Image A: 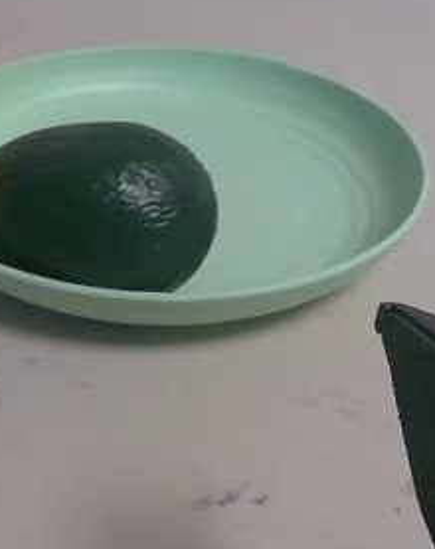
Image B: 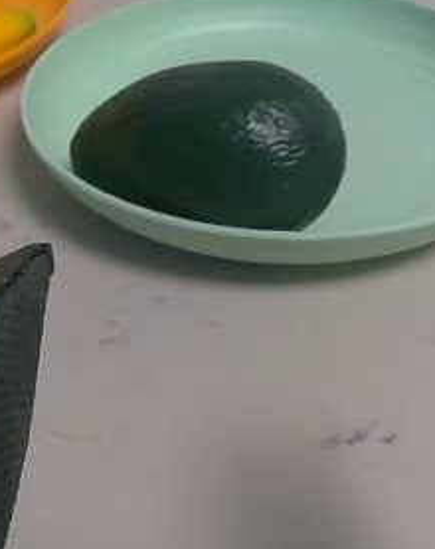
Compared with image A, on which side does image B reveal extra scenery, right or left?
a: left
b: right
a: left
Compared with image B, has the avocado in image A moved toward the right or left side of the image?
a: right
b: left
b: left
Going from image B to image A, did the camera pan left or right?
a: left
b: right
b: right
